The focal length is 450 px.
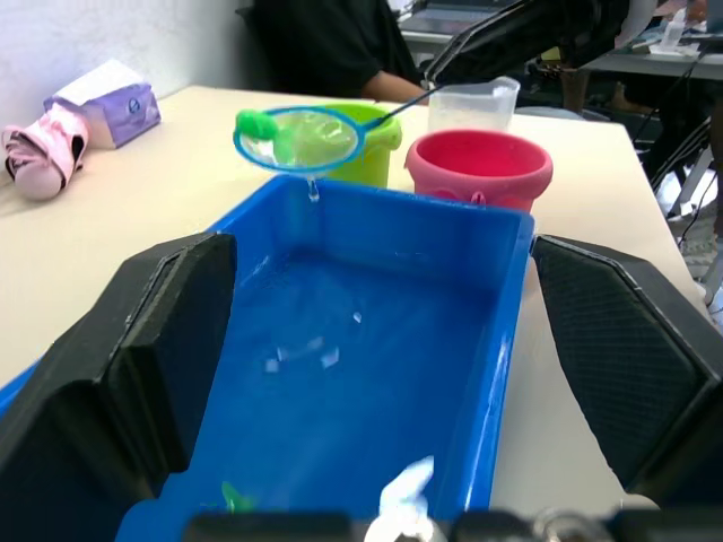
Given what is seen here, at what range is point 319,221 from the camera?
1.100 ft

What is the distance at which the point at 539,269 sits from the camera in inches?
3.81

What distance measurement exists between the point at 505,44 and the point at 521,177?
0.276 ft

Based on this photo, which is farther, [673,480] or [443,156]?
[443,156]

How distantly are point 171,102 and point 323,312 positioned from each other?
0.639 metres

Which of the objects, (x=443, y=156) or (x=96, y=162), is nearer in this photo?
(x=443, y=156)

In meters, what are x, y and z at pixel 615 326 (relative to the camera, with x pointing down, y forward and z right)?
(0.009, 0.070, 0.040)

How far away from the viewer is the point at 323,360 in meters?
0.274

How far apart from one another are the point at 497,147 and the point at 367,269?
0.138 metres

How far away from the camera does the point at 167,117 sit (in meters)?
0.708

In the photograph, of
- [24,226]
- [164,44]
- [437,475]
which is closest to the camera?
[437,475]

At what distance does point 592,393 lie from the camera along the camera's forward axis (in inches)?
3.01

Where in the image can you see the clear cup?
(473, 104)

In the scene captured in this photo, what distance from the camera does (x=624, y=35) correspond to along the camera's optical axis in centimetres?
23.5

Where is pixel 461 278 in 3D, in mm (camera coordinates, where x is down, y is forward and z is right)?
(6, 316, 71)

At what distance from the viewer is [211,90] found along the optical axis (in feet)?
2.684

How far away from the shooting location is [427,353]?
276mm

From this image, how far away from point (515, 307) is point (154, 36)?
80.9 centimetres
